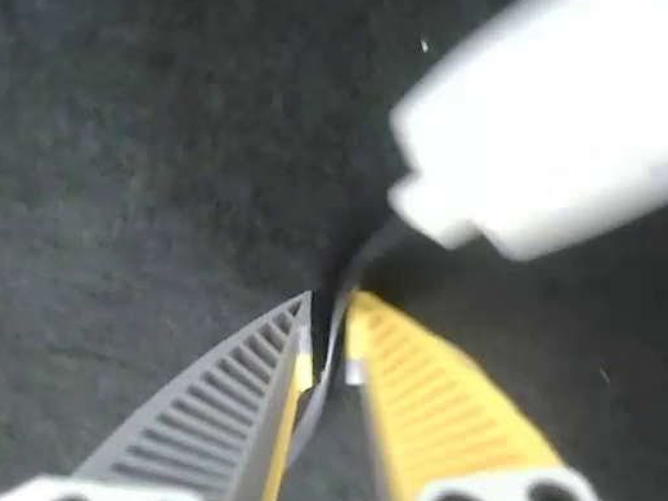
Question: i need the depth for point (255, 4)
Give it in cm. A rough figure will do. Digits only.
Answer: 11

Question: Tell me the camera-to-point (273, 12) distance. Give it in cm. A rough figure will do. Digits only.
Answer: 11

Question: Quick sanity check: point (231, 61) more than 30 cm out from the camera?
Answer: No.

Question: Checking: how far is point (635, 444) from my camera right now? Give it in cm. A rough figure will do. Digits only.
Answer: 13

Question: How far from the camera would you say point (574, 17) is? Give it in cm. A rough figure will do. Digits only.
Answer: 10

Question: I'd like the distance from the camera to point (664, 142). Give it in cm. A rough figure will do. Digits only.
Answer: 11

